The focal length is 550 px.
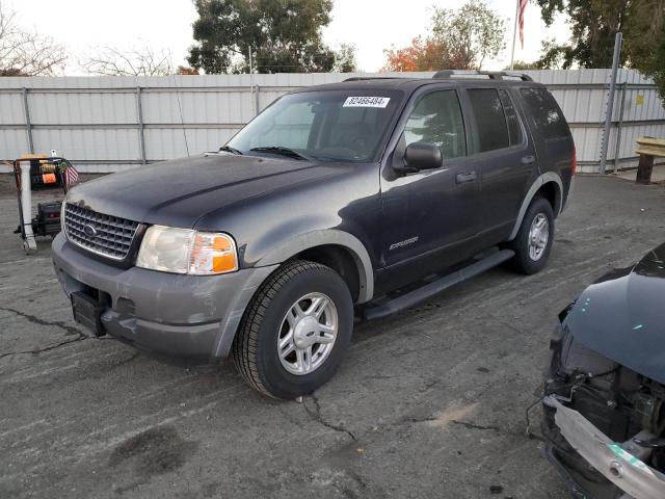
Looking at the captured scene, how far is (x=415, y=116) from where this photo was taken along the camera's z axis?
3984 millimetres

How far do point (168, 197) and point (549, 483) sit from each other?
8.00ft

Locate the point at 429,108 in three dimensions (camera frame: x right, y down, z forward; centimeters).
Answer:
(73, -105, 415)

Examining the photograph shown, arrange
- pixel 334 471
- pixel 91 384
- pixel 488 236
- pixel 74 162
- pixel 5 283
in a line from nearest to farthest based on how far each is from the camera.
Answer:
pixel 334 471
pixel 91 384
pixel 488 236
pixel 5 283
pixel 74 162

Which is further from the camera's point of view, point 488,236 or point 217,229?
point 488,236

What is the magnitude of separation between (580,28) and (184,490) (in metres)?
27.9

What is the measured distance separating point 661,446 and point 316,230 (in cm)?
196

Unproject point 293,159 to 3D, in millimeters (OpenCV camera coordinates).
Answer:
(-274, -632, 3896)

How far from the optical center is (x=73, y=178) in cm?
846

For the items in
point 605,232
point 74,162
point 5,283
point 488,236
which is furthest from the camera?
point 74,162

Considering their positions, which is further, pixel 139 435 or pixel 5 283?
pixel 5 283

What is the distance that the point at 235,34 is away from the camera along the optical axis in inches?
1324

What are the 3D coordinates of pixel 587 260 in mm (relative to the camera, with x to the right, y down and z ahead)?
(2900, 124, 6305)

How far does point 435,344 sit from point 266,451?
5.55 feet

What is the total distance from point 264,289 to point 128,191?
3.39 ft

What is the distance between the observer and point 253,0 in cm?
3306

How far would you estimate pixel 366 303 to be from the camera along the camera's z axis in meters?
3.87

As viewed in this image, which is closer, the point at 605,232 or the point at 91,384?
the point at 91,384

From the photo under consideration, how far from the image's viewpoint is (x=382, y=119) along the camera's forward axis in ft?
12.7

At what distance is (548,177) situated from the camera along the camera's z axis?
5.48 meters

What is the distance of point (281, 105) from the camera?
468cm

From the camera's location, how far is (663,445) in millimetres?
1840

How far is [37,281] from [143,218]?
3476 mm
